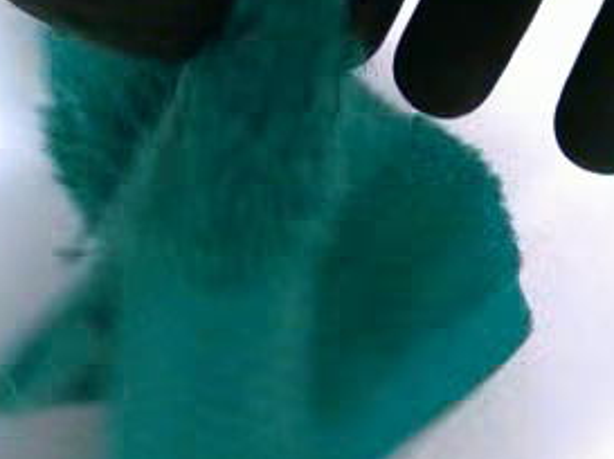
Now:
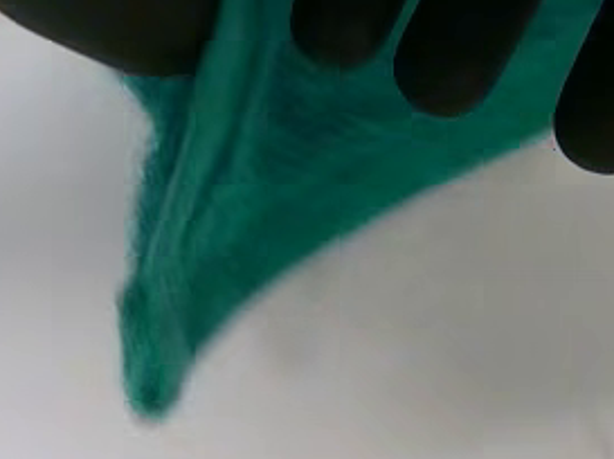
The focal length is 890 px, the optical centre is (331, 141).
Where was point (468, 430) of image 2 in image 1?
out of view
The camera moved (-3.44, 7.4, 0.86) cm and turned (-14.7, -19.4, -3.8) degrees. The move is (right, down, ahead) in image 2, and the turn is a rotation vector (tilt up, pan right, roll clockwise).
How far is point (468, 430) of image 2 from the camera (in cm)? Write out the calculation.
Match in image 1: out of view, so can't triangulate
Depth by eye ~ 19.9 cm
